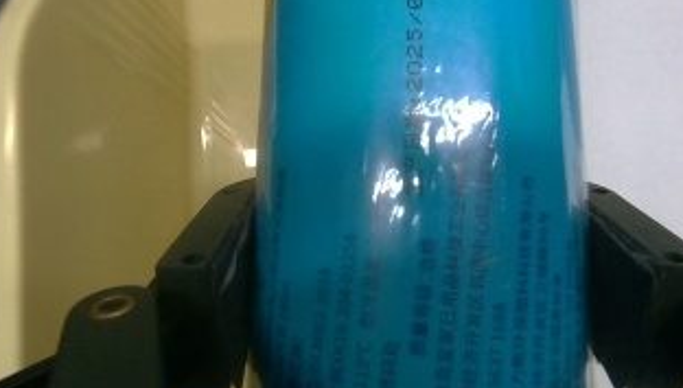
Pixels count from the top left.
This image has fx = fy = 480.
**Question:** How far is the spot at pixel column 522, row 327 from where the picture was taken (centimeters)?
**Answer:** I'd estimate 6.9 cm.

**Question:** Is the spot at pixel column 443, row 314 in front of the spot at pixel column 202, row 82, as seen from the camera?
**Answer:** Yep

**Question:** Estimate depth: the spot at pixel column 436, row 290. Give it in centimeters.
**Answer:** It's roughly 6.8 cm from the lens.

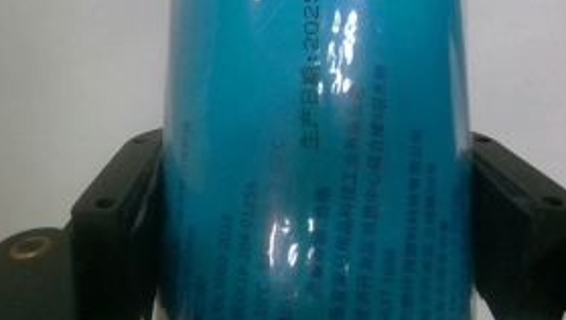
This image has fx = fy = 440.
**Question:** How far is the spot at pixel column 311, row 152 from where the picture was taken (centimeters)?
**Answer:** I'd estimate 6.9 cm.

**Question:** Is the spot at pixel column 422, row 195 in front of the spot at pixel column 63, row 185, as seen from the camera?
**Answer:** Yep

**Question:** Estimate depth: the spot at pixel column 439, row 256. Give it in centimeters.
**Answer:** It's roughly 7.3 cm from the lens.

